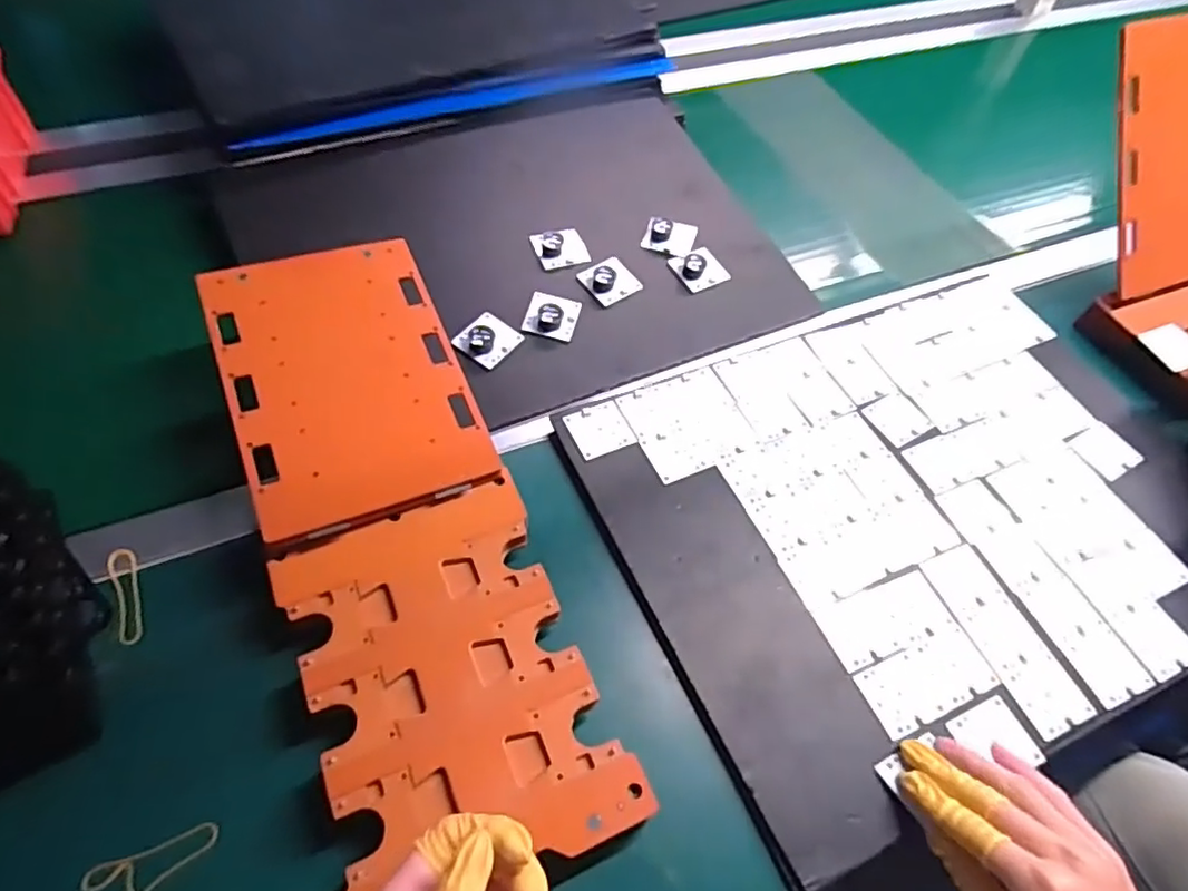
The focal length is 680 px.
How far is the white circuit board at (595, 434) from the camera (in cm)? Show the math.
Endpoints: (574, 441), (626, 420)
Physical span ~ 4.6 cm
Apparent span = sqrt((626 - 574)**2 + (441 - 420)**2) = 56 px
Depth = focal length * physical span / apparent span = 680 * 4.6 / 56 = 55.9 cm
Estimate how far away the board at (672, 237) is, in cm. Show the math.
Endpoints: (645, 231), (694, 245)
Physical span ~ 5.1 cm
Apparent span = sqrt((694 - 645)**2 + (245 - 231)**2) = 51 px
Depth = focal length * physical span / apparent span = 680 * 5.1 / 51 = 68.0 cm
